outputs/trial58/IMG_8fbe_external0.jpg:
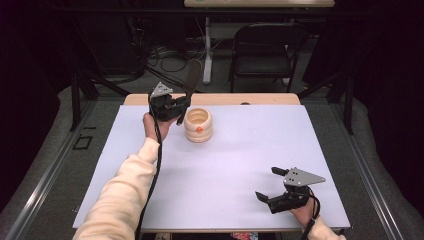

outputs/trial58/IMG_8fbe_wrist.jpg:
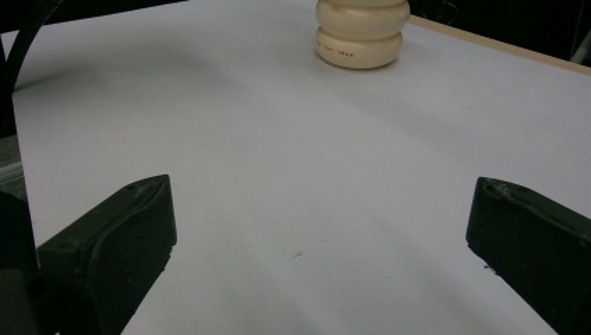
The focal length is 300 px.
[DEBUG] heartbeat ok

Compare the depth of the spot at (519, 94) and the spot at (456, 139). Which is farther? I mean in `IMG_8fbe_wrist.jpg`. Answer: spot at (519, 94)
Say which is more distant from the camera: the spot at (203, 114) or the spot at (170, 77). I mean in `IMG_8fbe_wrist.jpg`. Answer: spot at (170, 77)
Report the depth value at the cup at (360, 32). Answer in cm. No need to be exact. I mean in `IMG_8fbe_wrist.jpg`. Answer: 31
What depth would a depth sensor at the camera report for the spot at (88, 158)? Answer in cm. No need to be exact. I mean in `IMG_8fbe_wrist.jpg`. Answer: 24
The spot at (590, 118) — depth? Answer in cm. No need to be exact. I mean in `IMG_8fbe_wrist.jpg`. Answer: 27
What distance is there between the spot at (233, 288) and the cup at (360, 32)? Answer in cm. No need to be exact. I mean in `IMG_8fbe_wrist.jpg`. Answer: 27
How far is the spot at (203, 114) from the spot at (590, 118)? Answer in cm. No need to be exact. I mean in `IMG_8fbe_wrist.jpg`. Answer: 35
